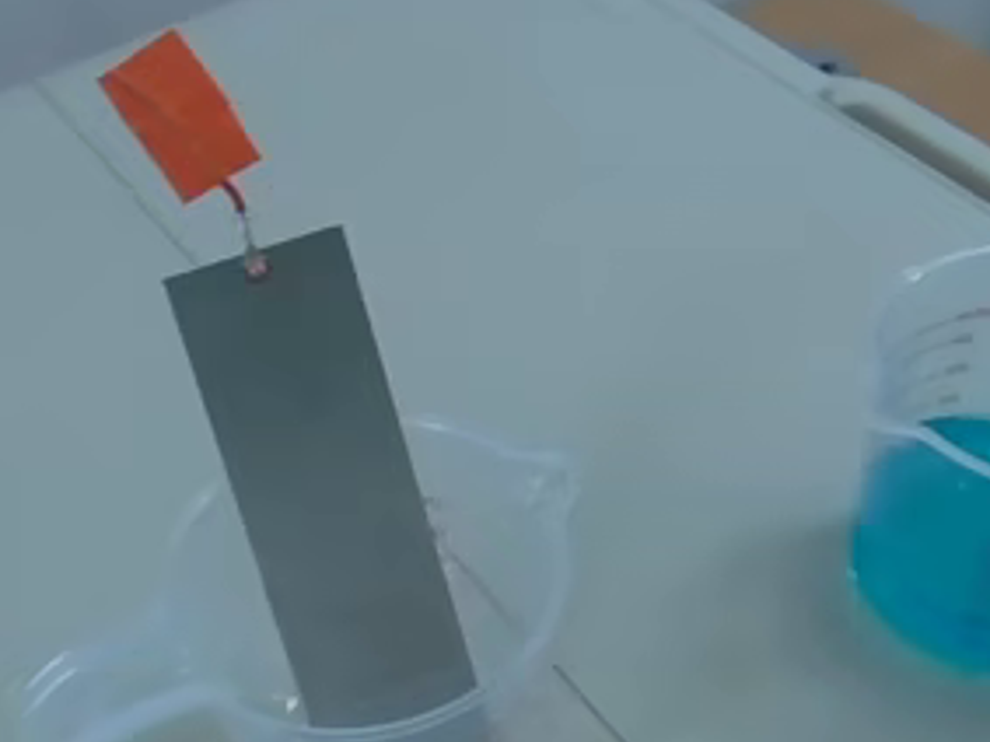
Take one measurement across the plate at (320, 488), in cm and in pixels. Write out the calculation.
Physical size ≈ 4.4 cm
Edges: (238, 512), (411, 456)
Apparent size = √((411 - 238)² + (512 - 456)²) = 182 px
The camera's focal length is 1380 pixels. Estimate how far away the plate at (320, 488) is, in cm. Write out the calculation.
Distance from the camera = focal length · physical size / apparent size = 1380 · 4.4 / 182 = 33.4 cm
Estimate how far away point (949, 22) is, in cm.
117.4
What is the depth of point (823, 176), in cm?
52.6
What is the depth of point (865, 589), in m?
0.382
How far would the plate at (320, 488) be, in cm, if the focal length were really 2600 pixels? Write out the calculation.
Distance from the camera = focal length · physical size / apparent size = 2600 · 4.4 / 182 = 62.9 cm
